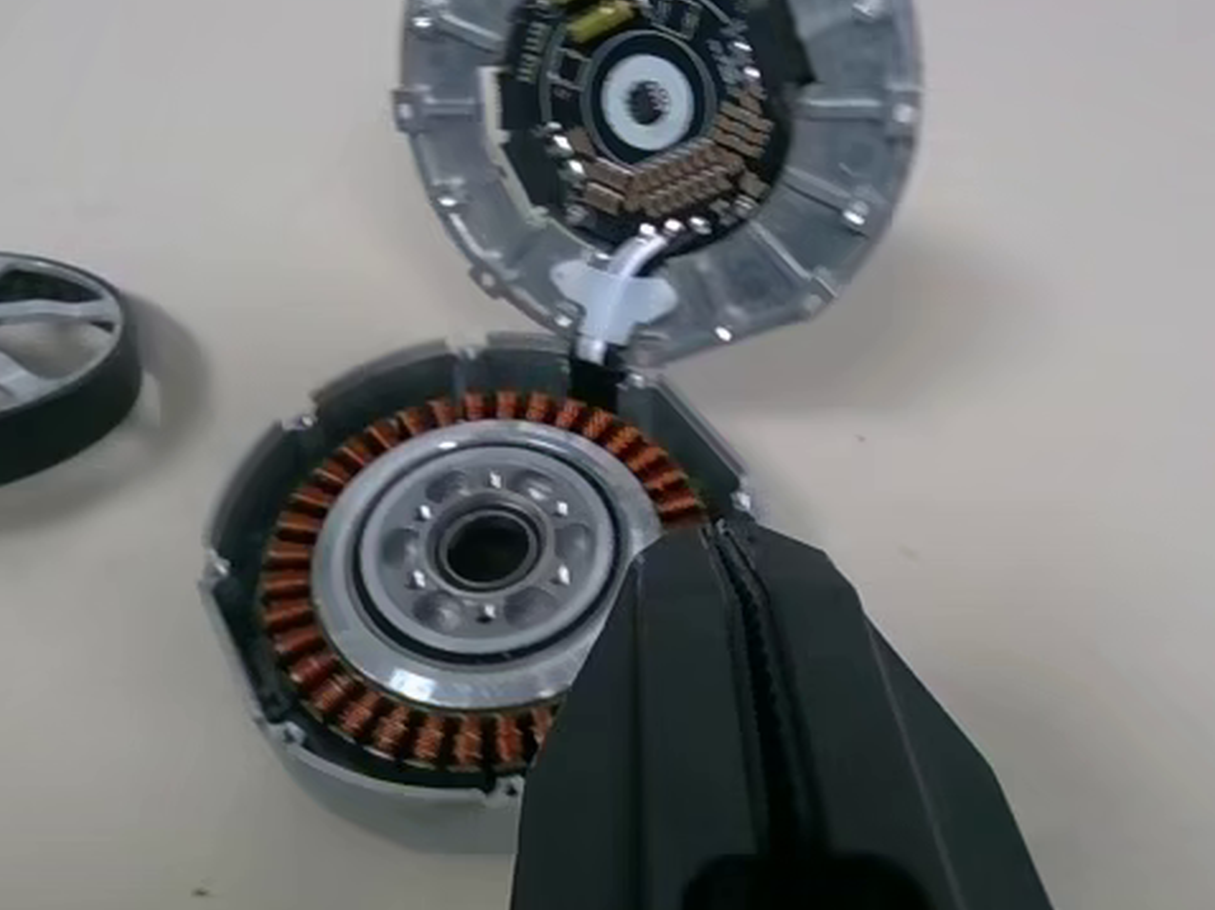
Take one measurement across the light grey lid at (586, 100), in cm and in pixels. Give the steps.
Real size ≈ 9.2 cm
Edge pixels: (395, 100), (918, 100)
Apparent size = 918 - 395 = 523 px
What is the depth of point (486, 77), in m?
0.183
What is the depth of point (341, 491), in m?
0.185
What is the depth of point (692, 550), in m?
0.086
